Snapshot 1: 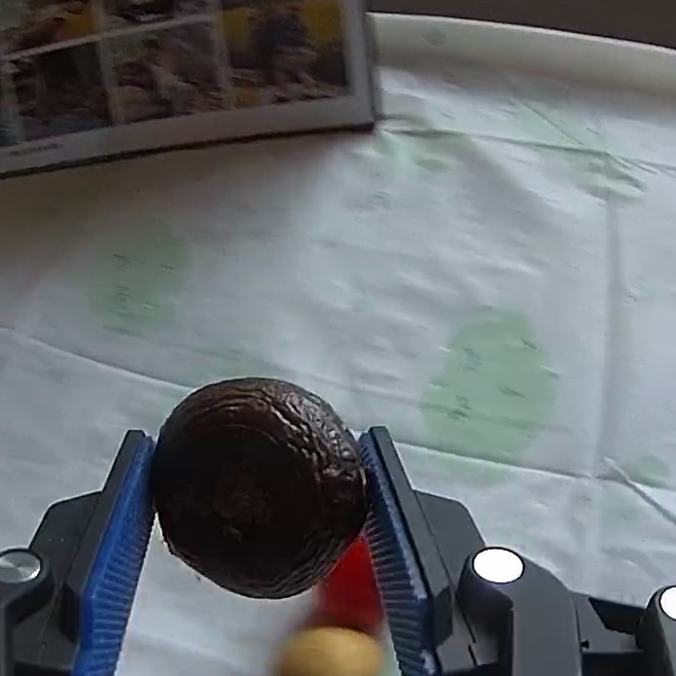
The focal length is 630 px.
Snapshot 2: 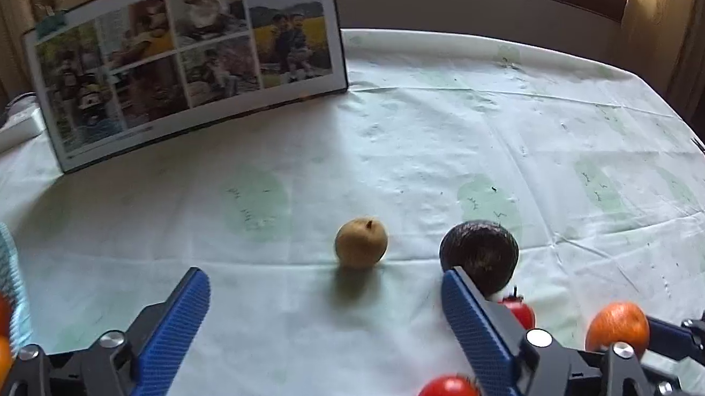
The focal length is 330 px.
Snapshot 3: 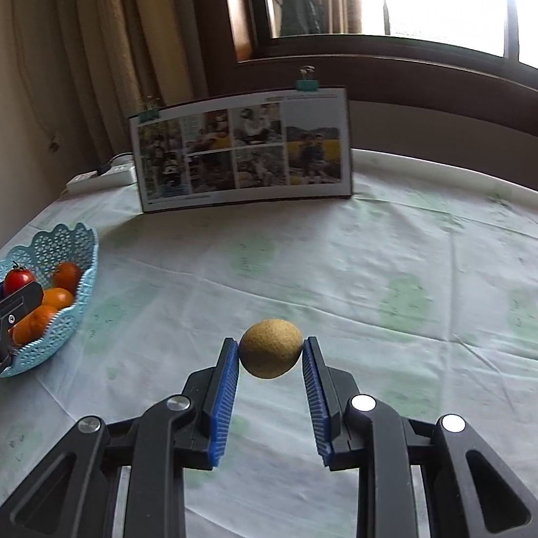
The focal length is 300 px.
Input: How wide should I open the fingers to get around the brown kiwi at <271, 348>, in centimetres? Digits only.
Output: 2.5
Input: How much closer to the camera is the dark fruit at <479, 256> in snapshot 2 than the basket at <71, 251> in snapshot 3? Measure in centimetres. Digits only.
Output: 15.7
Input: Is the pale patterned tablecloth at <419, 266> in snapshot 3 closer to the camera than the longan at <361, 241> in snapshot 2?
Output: no
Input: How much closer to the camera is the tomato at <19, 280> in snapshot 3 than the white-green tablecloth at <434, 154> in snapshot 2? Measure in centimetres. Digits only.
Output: 8.5
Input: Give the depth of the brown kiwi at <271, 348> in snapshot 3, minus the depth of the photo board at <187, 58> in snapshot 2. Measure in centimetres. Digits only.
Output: -13.4
